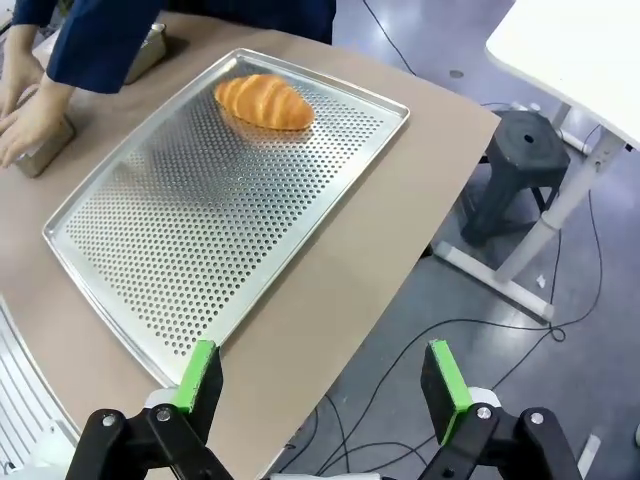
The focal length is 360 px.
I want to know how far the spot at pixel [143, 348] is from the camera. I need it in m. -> approximately 0.314 m
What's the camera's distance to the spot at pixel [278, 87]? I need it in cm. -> approximately 40.3 cm
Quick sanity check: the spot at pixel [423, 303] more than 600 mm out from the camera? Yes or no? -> yes
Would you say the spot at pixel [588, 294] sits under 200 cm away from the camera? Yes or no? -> yes
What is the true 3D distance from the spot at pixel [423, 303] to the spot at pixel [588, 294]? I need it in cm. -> approximately 72.0 cm
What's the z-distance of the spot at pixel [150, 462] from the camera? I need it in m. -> approximately 0.084 m
